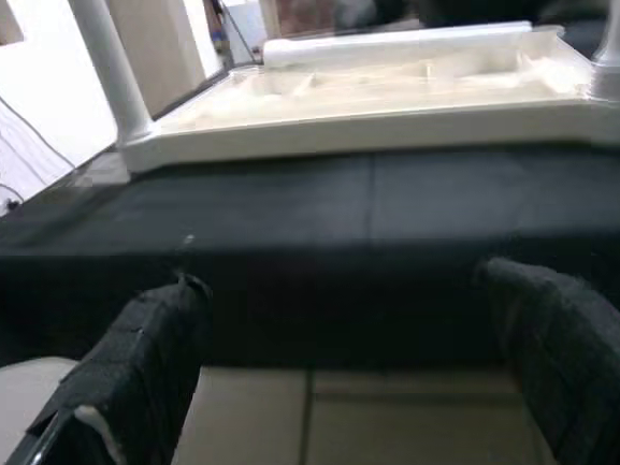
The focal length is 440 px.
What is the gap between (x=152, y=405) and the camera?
0.238ft

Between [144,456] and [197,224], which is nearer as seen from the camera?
[144,456]

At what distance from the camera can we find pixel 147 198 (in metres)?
0.41

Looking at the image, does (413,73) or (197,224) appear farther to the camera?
(413,73)

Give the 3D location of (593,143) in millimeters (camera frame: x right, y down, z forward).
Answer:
(227, -71, 347)

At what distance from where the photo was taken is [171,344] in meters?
0.08

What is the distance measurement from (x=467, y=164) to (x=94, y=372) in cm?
33.6

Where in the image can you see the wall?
(4, 142)

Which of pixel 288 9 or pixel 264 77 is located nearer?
pixel 264 77

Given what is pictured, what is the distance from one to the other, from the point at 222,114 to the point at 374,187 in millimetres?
242

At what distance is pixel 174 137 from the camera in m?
0.47

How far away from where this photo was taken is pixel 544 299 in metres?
0.08

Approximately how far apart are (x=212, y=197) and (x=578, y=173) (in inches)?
11.33

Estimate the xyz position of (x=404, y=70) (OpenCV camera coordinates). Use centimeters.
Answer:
(12.5, -21.3, 58.0)

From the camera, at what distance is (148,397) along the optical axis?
71 mm

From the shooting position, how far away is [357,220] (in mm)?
305

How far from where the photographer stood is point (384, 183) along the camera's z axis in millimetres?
349

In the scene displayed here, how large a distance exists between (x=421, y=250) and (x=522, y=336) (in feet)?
0.62
